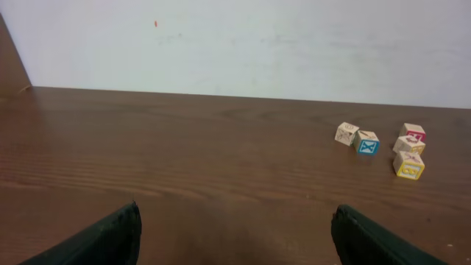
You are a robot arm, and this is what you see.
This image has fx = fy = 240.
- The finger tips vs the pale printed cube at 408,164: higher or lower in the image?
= lower
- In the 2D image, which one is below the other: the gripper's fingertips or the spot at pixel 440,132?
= the gripper's fingertips
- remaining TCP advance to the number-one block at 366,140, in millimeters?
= 286
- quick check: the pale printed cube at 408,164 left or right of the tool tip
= right
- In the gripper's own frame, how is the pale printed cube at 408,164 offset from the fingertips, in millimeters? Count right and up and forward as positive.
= [+257, -126, +227]
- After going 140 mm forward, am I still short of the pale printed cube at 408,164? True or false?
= true
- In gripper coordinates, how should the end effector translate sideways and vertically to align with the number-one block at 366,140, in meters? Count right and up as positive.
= [+0.222, -0.117]
